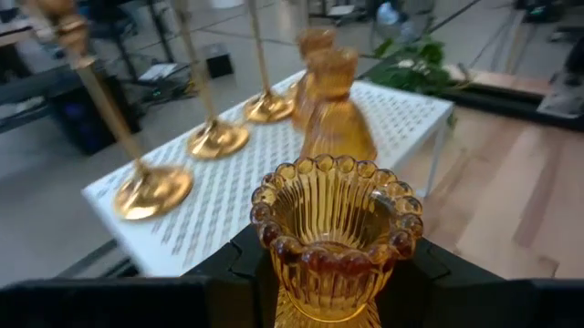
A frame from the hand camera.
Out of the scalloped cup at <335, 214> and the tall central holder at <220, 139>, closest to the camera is the scalloped cup.
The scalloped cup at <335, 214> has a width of four centimetres.
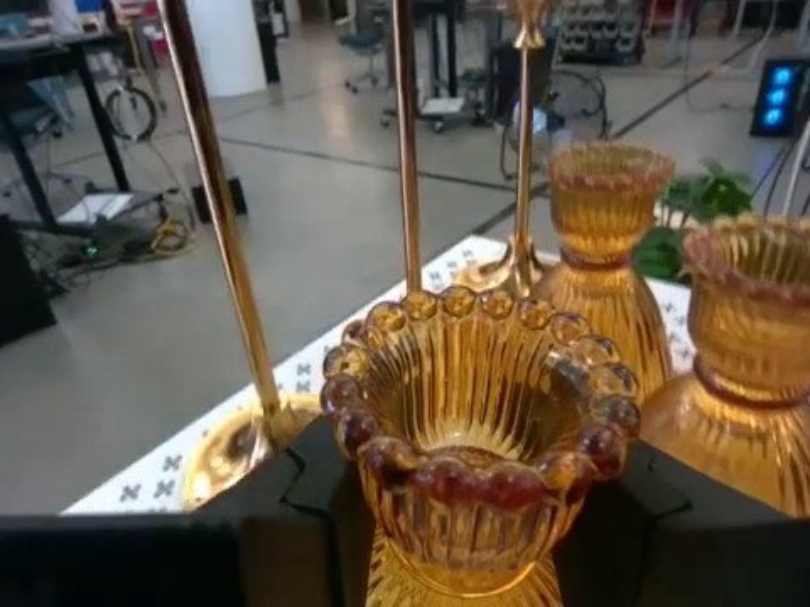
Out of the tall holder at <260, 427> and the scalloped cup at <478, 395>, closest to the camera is the scalloped cup.
